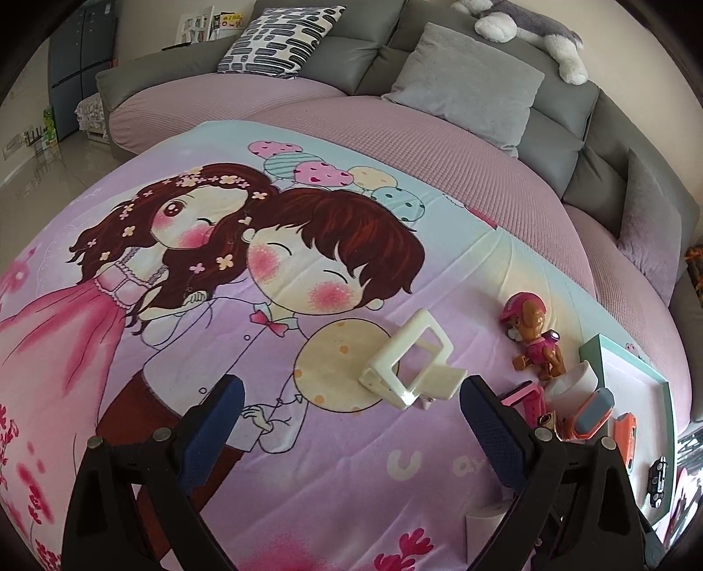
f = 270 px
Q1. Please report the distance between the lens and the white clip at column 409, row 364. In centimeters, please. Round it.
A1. roughly 17 cm

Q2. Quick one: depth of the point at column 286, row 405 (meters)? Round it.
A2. roughly 0.14 m

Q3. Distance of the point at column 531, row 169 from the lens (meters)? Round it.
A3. roughly 0.62 m

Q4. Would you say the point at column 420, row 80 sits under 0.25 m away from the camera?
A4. nope

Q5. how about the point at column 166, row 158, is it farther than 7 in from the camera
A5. yep

